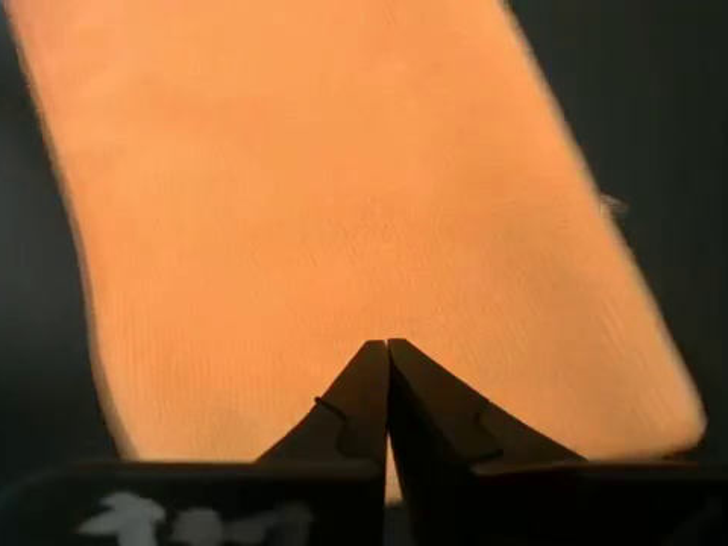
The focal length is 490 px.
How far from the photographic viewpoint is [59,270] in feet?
0.611

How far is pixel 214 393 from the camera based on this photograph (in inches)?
6.92

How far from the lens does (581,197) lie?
0.159 m

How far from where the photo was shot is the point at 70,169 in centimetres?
19.7

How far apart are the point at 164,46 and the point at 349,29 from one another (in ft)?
0.255

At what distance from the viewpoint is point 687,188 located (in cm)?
14.1

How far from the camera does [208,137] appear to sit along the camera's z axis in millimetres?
189

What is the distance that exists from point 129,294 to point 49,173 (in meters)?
0.062

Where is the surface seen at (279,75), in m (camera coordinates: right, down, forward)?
(-0.032, -0.076, 0.186)

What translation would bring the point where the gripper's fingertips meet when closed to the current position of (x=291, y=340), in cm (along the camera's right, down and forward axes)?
(-3.0, 0.5, 6.5)

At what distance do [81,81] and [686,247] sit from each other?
0.229 meters

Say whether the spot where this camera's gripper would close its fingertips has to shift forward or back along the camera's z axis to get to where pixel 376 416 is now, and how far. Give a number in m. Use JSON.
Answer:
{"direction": "back", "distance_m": 0.040}

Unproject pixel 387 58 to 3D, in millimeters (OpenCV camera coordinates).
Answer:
(8, -78, 178)

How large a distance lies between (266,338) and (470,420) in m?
0.119

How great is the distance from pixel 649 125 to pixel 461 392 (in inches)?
4.44

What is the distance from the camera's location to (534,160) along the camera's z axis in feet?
0.533

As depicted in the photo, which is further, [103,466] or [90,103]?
[90,103]

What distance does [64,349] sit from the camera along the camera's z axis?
0.182 metres

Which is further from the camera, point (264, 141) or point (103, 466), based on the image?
point (264, 141)

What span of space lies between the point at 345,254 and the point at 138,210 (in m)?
0.087

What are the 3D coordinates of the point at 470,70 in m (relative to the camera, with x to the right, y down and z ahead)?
(0.036, -0.069, 0.170)

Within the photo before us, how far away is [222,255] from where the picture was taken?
0.602 feet

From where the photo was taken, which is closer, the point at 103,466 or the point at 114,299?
the point at 103,466

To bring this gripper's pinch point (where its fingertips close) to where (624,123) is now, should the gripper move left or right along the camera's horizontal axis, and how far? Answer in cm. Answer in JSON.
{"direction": "right", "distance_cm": 7.2}

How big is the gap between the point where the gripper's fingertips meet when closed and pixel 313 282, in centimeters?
7.2
